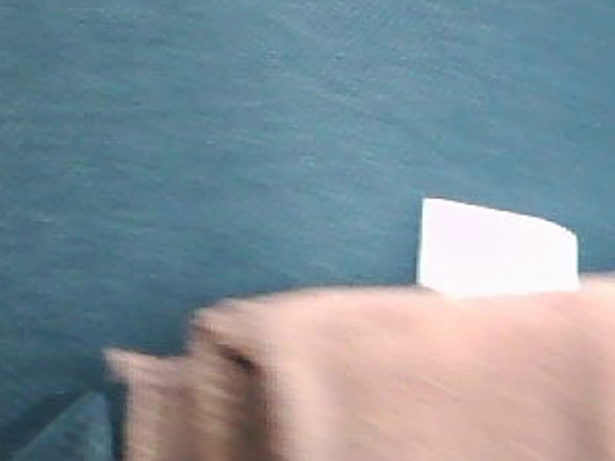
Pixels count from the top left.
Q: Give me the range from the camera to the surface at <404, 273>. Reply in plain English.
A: The depth of the surface at <404, 273> is 192 mm.
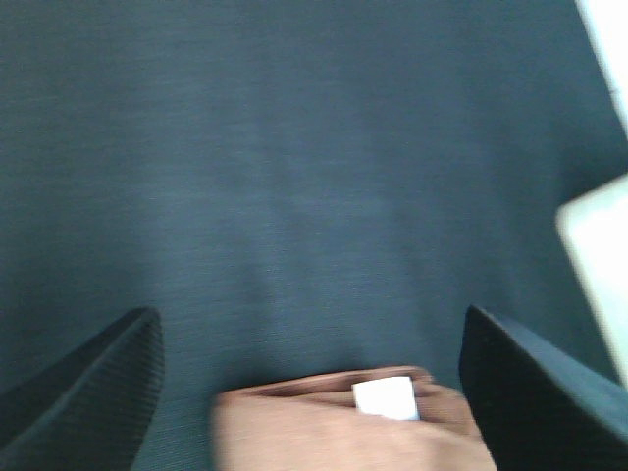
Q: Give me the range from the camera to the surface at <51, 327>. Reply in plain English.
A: The depth of the surface at <51, 327> is 243 mm.
